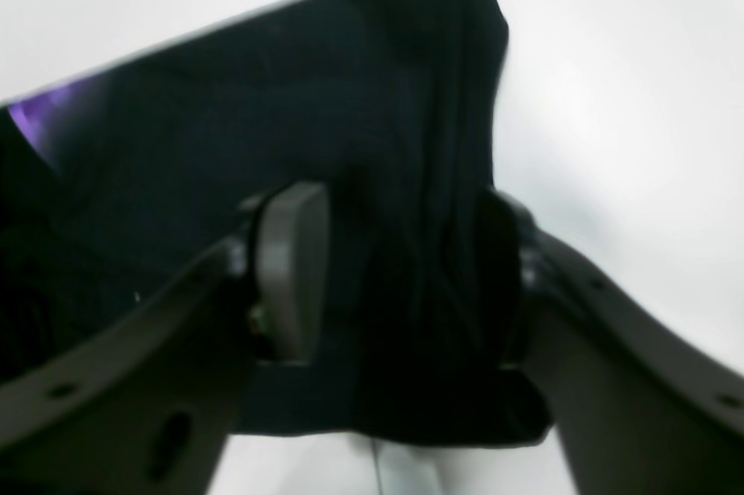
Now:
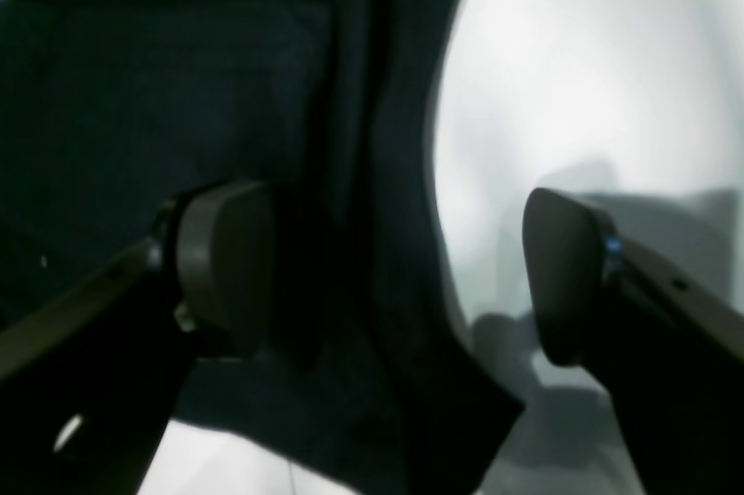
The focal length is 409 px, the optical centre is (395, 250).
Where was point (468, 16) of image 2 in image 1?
[507, 86]
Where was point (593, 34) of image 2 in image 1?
[581, 93]
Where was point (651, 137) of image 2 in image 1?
[623, 145]
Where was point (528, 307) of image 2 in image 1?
hidden
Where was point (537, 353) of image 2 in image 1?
hidden
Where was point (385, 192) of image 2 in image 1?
[477, 184]
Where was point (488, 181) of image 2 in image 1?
[529, 182]
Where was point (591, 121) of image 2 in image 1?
[587, 140]
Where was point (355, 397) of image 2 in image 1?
[462, 337]
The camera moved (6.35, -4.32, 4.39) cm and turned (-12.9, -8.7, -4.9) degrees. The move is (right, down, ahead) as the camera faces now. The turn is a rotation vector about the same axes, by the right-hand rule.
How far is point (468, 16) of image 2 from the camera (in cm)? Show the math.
In image 1: (507, 86)
Lens distortion: small
Corrected for the turn = (507, 86) rotated by (12.9, 8.7, 4.9) degrees = (619, -33)
Parallax in x = 619 − 468 = 151 px
Pixels from centre = 619 − 395 = 224 px
Depth = (focal length × move right − pixels from centre × move ahead) ÷ parallax = (409 × 6.35 − 224 × 4.39) ÷ 151 = (2597.15 − 983.36) ÷ 151 = 1613.79 ÷ 151 = 10.7 cm
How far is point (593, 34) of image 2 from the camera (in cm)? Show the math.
In image 1: (581, 93)
Lens distortion: small
Corrected for the turn = (581, 93) rotated by (12.9, 8.7, 4.9) degrees = (714, -23)
Parallax in x = 714 − 593 = 121 px
Pixels from centre = 714 − 395 = 319 px
Depth = (focal length × move right − pixels from centre × move ahead) ÷ parallax = (409 × 6.35 − 319 × 4.39) ÷ 121 = (2597.15 − 1400.41) ÷ 121 = 1196.74 ÷ 121 = 9.9 cm
